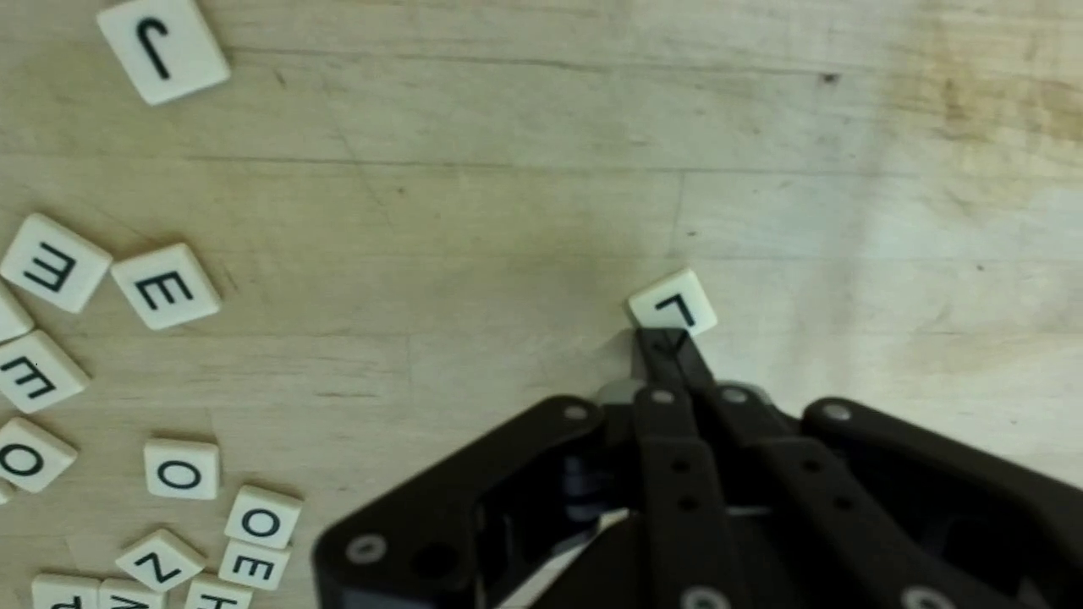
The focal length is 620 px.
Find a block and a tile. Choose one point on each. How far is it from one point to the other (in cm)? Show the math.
Block: pixel (54, 263), depth: about 14.6 cm
Tile: pixel (43, 377), depth: about 15.9 cm
Difference across the image: about 3.1 cm
Depth difference = 15.9 - 14.6 = 1.3 cm
Total distance = sqrt(difference across the image^2 + depth difference^2) = sqrt(3.1^2 + 1.3^2) = 3.4 cm
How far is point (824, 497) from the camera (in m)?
0.09
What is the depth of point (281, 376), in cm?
17.0
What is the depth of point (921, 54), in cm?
14.4
